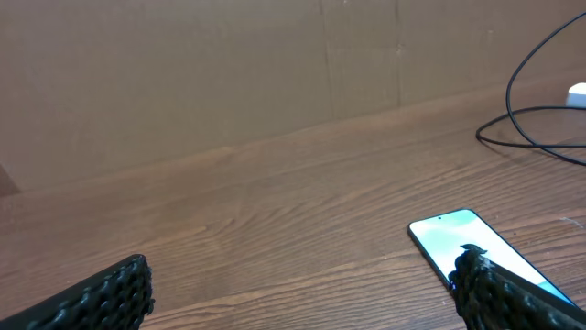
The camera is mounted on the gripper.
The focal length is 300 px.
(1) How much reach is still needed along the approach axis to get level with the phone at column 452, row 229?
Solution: Something like 17.8 cm.
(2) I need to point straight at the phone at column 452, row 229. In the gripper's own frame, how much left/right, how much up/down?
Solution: Move the gripper 16.7 cm right and 12.4 cm down.
